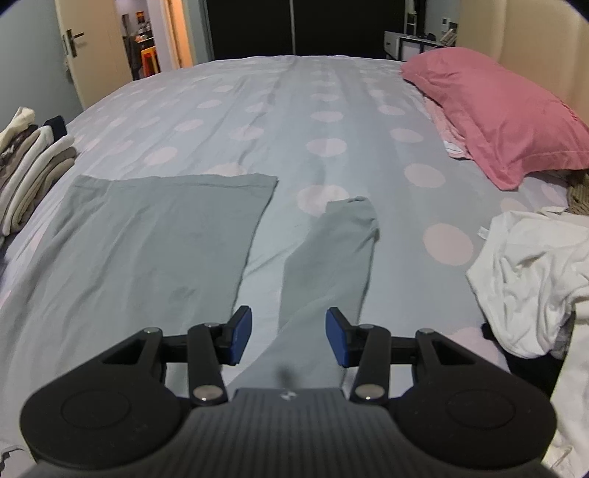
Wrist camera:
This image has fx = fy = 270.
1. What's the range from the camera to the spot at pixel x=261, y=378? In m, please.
Its depth is about 0.212m.
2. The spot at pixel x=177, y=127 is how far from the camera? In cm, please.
Somewhere near 56.7cm.
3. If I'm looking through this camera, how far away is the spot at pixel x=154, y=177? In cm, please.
Approximately 42.9cm.
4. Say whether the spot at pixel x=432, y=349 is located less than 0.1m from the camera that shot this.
yep
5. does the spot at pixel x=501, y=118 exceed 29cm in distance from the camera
yep
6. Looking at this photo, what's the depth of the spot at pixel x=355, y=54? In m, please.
Somewhere near 1.601m.
